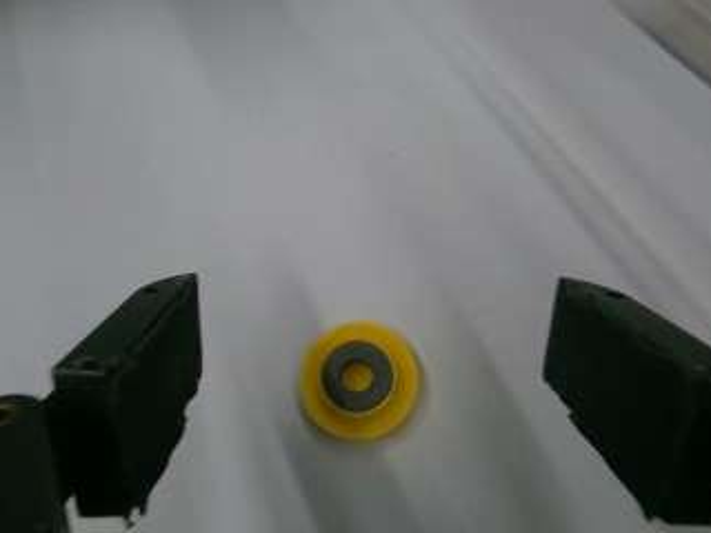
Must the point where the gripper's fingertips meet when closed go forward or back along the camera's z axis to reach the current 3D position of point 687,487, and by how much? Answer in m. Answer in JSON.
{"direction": "back", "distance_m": 0.044}

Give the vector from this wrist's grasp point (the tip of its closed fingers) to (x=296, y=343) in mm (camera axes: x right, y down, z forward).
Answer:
(-18, 15, 22)

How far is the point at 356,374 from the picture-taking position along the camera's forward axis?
126 millimetres

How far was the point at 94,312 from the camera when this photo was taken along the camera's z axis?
144 mm

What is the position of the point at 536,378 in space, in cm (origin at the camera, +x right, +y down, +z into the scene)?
(4.5, 2.8, 12.4)

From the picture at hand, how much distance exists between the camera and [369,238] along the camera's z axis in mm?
146

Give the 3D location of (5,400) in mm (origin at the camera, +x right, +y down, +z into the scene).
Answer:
(-46, 18, 60)

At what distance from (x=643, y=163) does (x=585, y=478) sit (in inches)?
3.64

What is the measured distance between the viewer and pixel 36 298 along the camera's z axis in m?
0.148

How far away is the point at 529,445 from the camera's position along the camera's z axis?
0.386ft

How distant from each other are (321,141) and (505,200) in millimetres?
63

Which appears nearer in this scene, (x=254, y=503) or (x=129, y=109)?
(x=254, y=503)

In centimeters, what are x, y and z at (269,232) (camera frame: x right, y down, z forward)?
(-2.7, -1.1, 15.1)

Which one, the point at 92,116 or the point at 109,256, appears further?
the point at 92,116

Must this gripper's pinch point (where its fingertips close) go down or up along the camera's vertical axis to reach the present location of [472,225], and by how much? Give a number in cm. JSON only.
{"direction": "up", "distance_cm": 1.9}

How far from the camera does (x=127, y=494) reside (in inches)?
2.52

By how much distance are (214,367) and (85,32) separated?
6.66 inches

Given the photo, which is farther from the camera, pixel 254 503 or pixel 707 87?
pixel 707 87

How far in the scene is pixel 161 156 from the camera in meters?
0.169

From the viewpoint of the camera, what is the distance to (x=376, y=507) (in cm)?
11.5

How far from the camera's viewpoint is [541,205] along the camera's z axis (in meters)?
0.146

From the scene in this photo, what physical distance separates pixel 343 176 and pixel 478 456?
0.298ft

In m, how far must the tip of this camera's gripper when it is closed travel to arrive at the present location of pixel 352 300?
0.026

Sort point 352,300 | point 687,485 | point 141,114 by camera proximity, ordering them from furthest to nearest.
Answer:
point 141,114 → point 352,300 → point 687,485

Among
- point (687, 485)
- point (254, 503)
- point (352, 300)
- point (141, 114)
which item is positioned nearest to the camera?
point (687, 485)

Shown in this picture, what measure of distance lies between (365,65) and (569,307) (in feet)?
0.407

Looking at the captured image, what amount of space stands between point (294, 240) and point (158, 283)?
0.210ft
